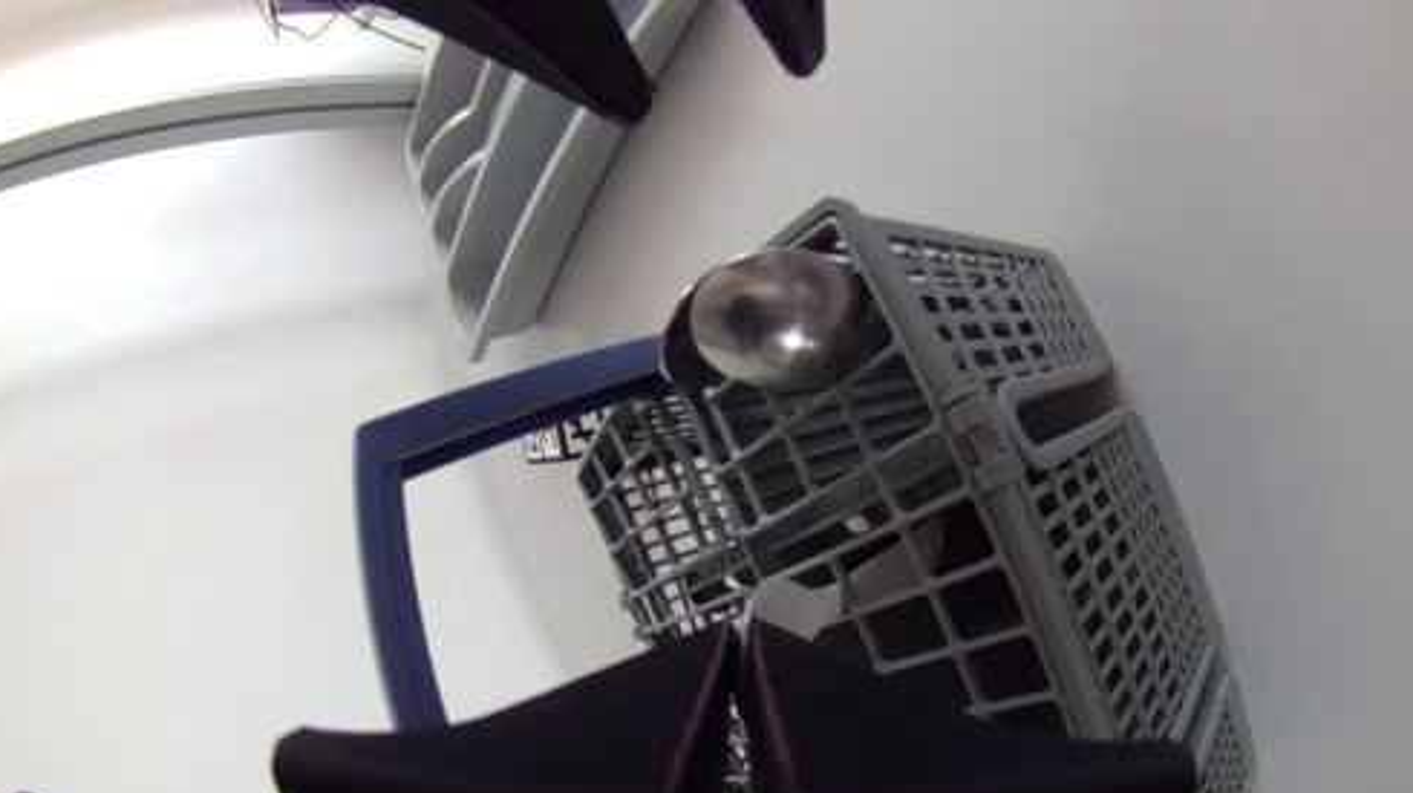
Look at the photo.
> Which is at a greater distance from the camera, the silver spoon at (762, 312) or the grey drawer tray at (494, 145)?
The grey drawer tray.
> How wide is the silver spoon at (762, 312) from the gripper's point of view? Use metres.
0.036 m.
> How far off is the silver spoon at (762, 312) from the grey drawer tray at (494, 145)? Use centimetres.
37.5 cm.
